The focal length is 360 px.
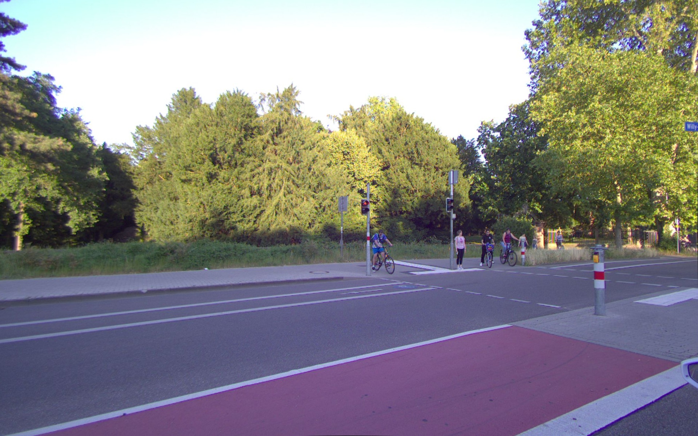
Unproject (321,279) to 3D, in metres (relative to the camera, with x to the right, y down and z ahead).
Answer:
(-1.04, 1.92, 12.20)

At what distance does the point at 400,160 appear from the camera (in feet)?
134

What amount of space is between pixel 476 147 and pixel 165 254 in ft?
179

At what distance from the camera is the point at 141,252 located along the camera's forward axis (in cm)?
1491

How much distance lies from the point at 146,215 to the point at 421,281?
120 ft

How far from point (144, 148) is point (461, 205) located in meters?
37.3

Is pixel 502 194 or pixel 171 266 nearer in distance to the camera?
pixel 171 266

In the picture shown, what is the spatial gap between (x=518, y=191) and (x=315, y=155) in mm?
27935

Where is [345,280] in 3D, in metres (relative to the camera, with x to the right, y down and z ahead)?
(-0.21, 1.91, 11.89)

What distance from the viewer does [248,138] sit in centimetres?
3462

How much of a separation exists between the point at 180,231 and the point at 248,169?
822 centimetres

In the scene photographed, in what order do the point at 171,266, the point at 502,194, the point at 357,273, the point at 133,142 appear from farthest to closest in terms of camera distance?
the point at 502,194 > the point at 133,142 > the point at 171,266 > the point at 357,273

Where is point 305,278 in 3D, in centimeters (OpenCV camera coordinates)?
(-155, 190, 1210)

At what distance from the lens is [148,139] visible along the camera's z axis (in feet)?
133

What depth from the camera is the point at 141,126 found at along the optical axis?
44162 mm

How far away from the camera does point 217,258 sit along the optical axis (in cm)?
1563

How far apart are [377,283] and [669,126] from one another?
25515 millimetres

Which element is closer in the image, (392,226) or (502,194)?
(392,226)

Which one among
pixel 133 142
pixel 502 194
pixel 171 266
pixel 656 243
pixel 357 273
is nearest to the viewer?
pixel 357 273

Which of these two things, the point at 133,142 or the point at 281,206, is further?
the point at 133,142

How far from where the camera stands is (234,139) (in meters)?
34.2

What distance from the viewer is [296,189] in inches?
1402

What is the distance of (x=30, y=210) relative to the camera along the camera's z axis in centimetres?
4133
